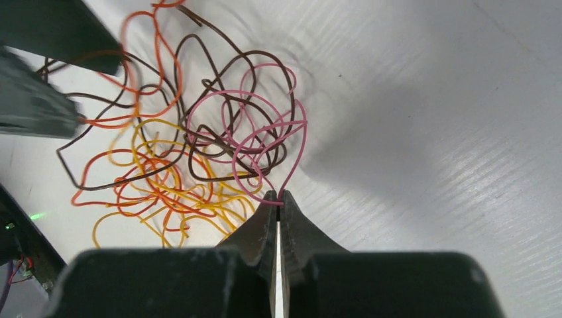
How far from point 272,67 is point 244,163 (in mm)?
61

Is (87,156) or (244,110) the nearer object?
(244,110)

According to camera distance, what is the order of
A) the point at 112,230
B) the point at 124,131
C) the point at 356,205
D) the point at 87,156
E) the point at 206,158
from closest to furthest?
the point at 356,205, the point at 206,158, the point at 124,131, the point at 87,156, the point at 112,230

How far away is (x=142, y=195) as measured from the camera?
0.789 feet

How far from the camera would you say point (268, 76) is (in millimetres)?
160

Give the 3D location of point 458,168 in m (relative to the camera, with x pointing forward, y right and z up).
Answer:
(0.132, 0.084, -0.004)

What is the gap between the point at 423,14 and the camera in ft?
0.399

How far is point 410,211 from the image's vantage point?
0.484 ft

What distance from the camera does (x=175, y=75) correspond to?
185 mm

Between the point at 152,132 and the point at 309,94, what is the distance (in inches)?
4.92

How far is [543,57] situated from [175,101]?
0.190 metres

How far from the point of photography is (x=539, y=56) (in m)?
0.109

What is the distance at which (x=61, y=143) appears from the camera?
0.890 feet

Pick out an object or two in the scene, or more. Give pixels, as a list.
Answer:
- pink wire (305, 123)

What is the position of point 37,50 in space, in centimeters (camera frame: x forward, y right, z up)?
(13.3, -11.2, 5.1)

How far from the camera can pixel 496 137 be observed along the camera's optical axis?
12.2 cm

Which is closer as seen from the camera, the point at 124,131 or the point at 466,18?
the point at 466,18

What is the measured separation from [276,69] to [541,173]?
131 mm
